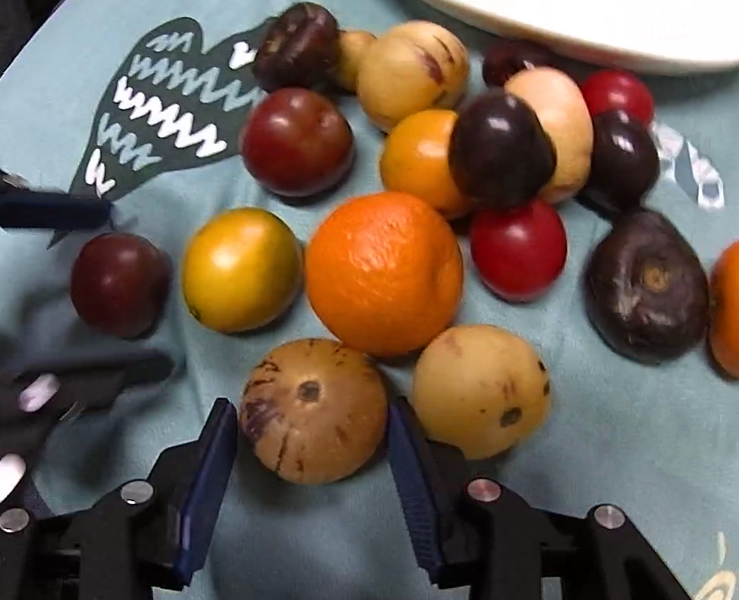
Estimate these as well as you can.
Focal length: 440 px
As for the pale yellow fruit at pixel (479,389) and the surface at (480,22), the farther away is the surface at (480,22).
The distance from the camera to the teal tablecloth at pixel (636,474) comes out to 11.3 centimetres.
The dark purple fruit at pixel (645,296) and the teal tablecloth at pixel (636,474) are 5.6 centimetres apart.
